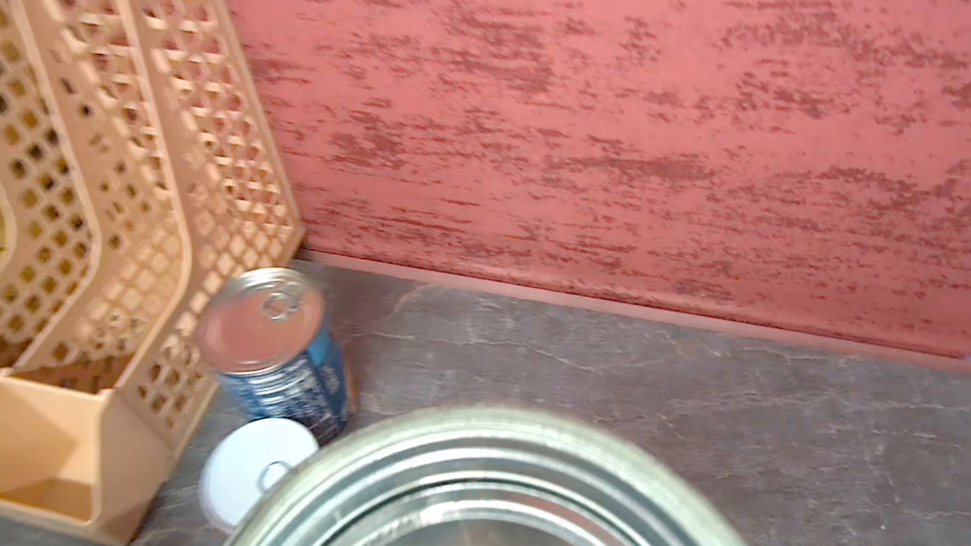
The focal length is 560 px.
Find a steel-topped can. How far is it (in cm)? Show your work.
Pixel: (271, 353)
Opposite edges: (231, 396), (328, 325)
Apparent span = √((328 - 231)² + (396 - 325)²) = 120 px
Actual span ≈ 7.5 cm
Distance = focal length · actual span / apparent span = 560 · 7.5 / 120 = 35.0 cm
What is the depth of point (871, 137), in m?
0.37
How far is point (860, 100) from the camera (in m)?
0.36
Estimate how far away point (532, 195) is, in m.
0.48
